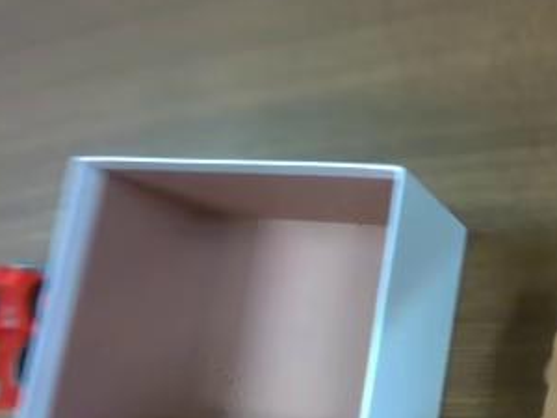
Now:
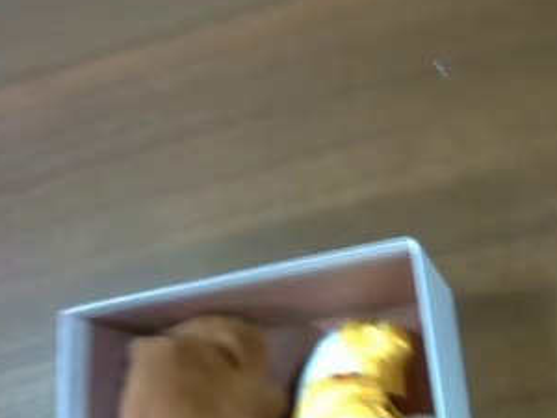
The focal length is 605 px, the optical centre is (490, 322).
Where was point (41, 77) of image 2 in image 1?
out of view
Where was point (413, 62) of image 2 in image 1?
out of view
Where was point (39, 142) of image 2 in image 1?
out of view
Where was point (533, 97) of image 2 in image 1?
out of view
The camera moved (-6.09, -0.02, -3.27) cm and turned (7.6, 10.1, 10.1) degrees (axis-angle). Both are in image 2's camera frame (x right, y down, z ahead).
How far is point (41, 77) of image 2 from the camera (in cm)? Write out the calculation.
Match in image 1: out of view, so can't triangulate
Depth ~ 46.6 cm
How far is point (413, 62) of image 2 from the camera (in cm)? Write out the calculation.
Match in image 1: out of view, so can't triangulate
Depth ~ 42.5 cm
